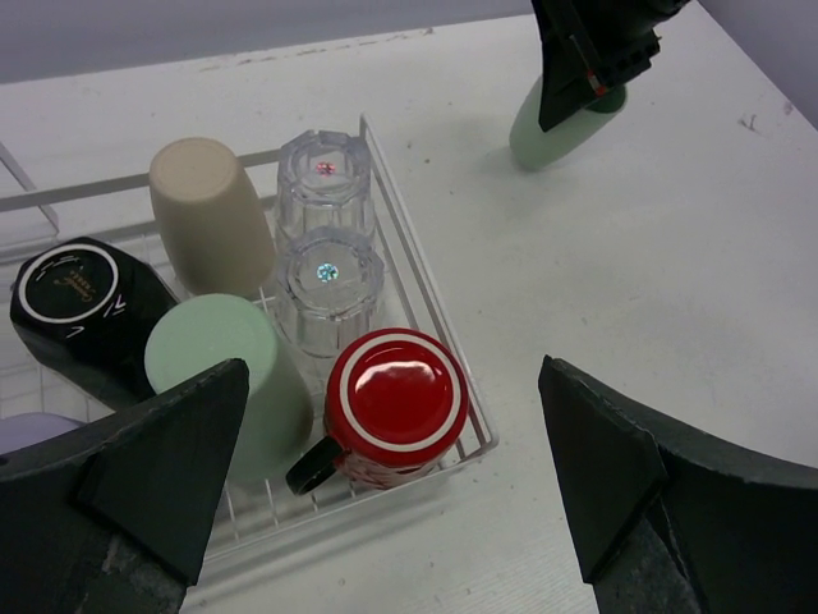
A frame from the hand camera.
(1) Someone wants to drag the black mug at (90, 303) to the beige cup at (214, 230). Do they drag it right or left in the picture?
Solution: right
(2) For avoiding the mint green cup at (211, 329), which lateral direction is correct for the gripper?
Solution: right
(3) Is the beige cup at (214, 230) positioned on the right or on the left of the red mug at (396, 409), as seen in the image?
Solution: left
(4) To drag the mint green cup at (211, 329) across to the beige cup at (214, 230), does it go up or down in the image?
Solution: up
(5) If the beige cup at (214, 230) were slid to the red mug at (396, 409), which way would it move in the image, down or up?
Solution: down
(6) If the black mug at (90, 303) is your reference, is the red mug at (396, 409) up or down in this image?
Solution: down
